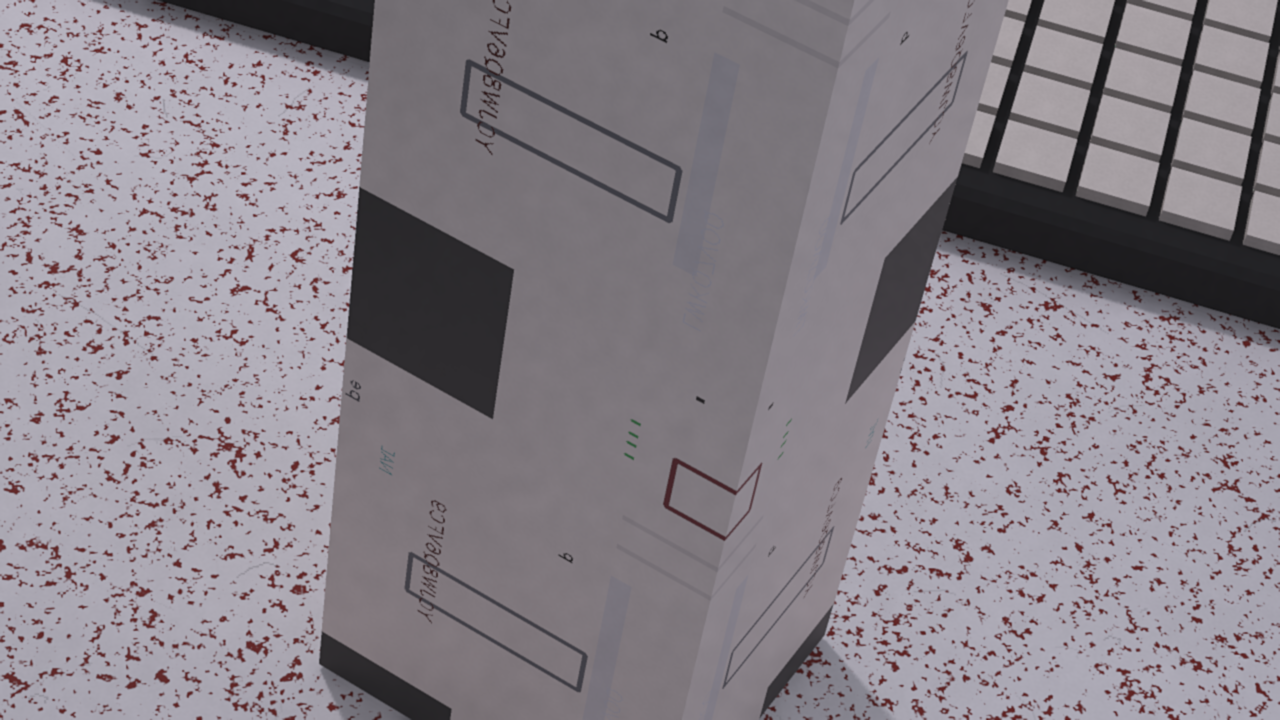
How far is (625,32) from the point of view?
0.362 metres

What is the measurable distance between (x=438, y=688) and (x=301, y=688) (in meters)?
0.029

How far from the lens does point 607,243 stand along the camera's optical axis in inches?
15.24

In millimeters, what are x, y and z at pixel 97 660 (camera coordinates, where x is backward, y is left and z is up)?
(-485, 98, -54)

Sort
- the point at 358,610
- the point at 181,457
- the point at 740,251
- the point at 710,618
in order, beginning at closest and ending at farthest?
the point at 740,251
the point at 710,618
the point at 358,610
the point at 181,457

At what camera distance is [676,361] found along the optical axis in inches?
15.48

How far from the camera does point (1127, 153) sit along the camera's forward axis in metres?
0.607

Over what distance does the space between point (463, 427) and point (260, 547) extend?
0.095 meters

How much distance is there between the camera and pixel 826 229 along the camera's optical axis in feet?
1.238

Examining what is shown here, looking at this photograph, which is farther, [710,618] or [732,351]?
[710,618]

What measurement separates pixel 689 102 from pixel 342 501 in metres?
0.125

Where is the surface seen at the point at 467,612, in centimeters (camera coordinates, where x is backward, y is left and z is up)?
(-45.6, 2.9, -4.3)

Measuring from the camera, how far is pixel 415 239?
0.409m

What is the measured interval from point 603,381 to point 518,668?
7.4 cm

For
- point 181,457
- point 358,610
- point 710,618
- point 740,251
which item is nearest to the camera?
point 740,251

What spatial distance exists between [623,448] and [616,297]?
0.029 meters

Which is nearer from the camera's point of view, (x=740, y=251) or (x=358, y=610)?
(x=740, y=251)

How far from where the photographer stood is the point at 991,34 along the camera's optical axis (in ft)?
1.335

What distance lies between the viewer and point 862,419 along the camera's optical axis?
0.453 metres

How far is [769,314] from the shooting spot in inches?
14.86

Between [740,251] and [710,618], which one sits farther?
[710,618]

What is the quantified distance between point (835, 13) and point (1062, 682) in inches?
8.22

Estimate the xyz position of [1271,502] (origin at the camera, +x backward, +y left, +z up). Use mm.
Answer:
(-555, -130, -29)
